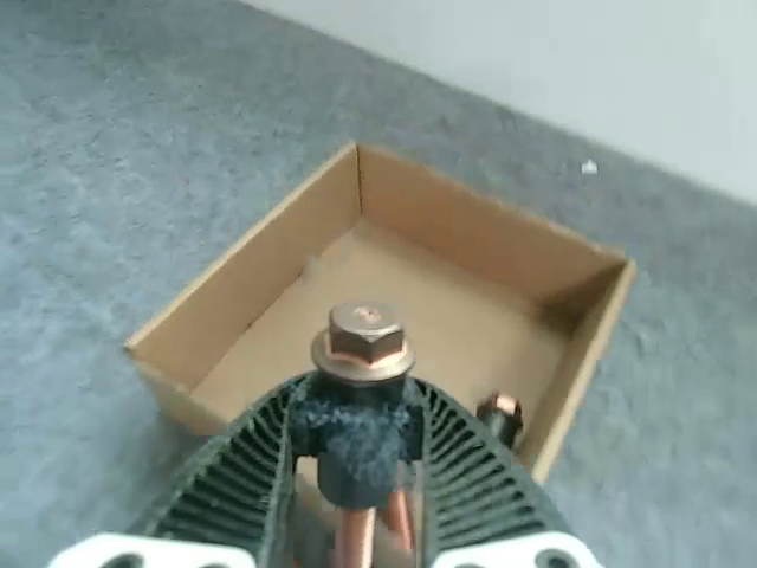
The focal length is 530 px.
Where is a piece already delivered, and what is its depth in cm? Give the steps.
Position in the image: (499, 410)
Endpoints: (487, 398), (520, 433)
Size in pixels = √((520 − 487)² + (433 − 398)²) = 48 px
Actual size ≈ 1.9 cm
Distance = focal length × actual size / size in pixels = 530 × 1.9 / 48 = 21.0 cm
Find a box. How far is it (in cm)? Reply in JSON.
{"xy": [243, 264], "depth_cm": 23.6}
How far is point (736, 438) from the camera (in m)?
0.240
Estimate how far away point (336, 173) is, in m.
0.275
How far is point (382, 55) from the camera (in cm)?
44.2
